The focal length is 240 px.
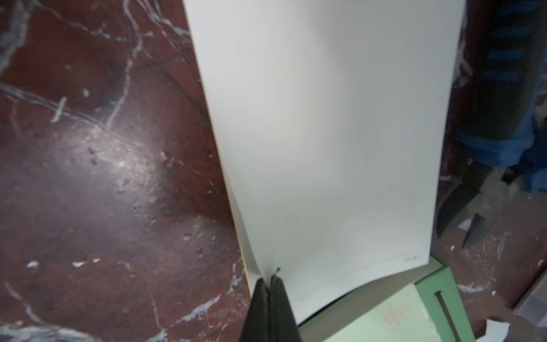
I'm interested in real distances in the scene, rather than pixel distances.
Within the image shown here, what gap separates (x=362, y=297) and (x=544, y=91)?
0.135 metres

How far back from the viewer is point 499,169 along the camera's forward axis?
110mm

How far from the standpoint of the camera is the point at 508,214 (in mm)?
156

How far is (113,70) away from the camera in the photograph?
74mm

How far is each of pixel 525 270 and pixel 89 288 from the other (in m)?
0.278

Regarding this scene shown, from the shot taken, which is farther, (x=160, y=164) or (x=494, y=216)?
(x=494, y=216)

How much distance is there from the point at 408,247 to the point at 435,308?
0.041m

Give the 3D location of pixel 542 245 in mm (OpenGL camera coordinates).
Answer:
(190, -48, -179)

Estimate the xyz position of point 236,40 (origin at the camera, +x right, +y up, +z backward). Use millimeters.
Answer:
(-12, 39, -75)

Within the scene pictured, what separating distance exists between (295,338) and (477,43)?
12.8 centimetres

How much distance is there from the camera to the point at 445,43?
95mm

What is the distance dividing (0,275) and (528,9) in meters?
0.217

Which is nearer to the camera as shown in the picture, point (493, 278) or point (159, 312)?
point (159, 312)

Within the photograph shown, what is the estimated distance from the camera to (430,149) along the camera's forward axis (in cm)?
11.3

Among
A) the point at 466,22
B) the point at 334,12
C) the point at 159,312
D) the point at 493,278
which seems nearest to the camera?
the point at 334,12

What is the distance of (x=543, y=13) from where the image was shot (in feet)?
0.272

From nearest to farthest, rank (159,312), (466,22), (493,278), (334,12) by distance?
(334,12), (466,22), (159,312), (493,278)

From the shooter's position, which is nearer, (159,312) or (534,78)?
(534,78)

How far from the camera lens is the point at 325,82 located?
0.086 meters

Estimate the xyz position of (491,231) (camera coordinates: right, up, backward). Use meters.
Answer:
(0.138, -0.035, -0.158)

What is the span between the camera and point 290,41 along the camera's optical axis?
77 millimetres

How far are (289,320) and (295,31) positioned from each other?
0.083 metres

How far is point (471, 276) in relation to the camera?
0.569 feet
